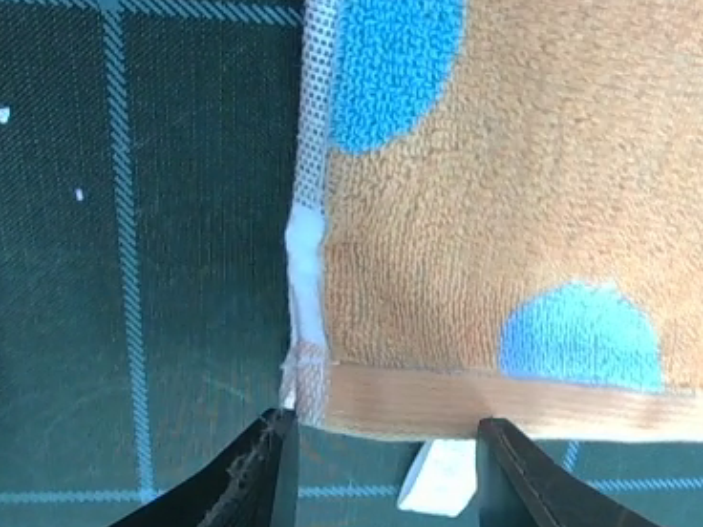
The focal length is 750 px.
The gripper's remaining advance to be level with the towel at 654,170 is 1.6 inches.
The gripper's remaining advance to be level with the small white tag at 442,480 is 0.4 inches.
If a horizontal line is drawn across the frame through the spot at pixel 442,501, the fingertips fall above it.
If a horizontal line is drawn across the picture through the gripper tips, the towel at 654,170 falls above it.
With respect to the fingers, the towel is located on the right.
